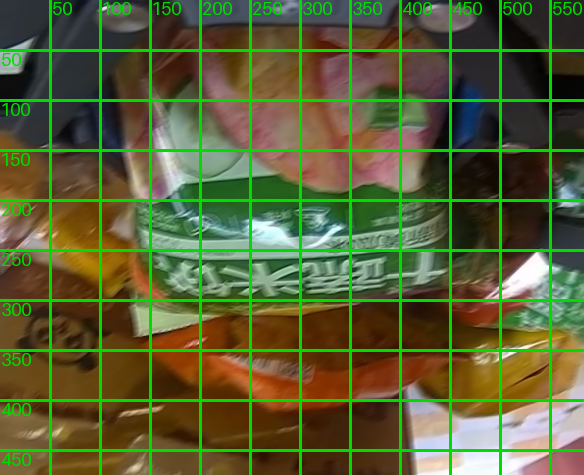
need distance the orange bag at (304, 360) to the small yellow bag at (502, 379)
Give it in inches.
around 4.9 inches
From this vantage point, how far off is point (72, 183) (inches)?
around 10.1 inches
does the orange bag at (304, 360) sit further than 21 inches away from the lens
nope
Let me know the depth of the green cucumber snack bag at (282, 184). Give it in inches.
around 4.3 inches
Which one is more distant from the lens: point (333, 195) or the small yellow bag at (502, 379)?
the small yellow bag at (502, 379)
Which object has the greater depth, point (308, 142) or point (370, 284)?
point (370, 284)
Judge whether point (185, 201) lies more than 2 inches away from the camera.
yep
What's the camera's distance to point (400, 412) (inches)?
around 14.2 inches
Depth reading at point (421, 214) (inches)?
around 4.6 inches
